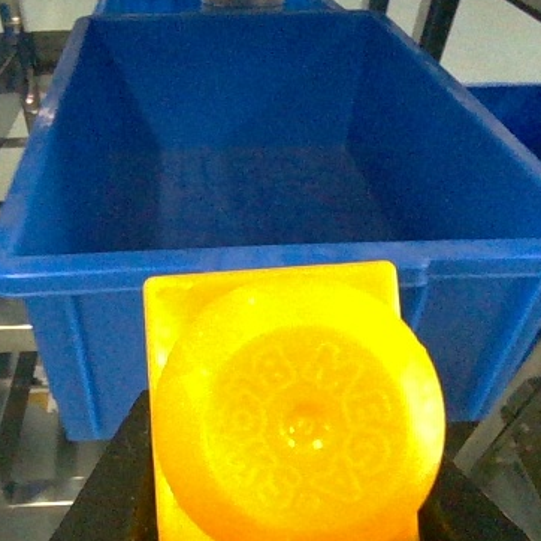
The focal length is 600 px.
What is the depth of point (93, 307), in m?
0.341
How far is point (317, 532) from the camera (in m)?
0.062
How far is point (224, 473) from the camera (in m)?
0.063
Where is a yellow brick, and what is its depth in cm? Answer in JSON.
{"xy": [290, 431], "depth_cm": 6.4}
